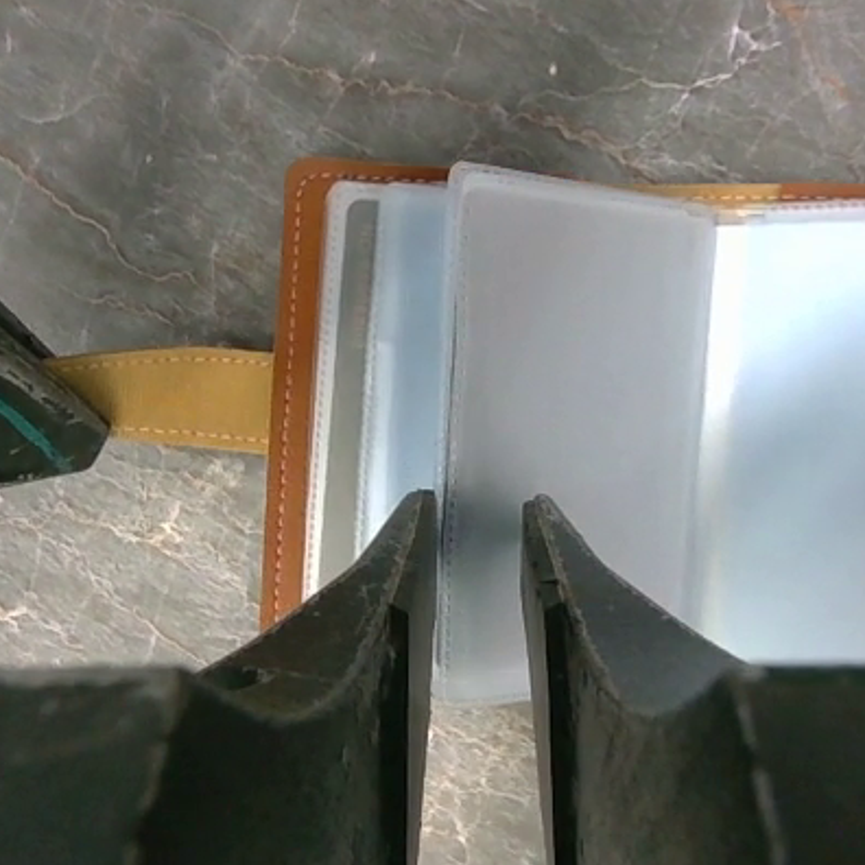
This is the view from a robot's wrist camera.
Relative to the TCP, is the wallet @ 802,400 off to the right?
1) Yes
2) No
1)
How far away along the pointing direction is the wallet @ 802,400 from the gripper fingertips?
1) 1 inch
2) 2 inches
1)
